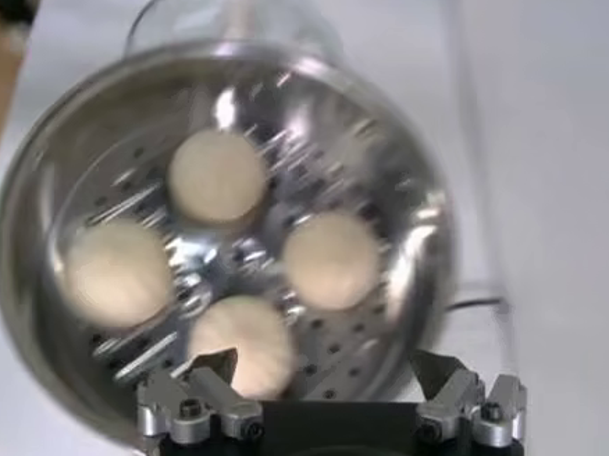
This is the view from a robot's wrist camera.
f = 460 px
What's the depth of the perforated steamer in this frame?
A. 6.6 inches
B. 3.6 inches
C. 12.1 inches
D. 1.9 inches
C
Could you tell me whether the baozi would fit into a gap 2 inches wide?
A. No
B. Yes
A
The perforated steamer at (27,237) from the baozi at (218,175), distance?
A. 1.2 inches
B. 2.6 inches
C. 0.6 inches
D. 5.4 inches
D
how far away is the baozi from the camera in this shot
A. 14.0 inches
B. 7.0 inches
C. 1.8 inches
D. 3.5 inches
A
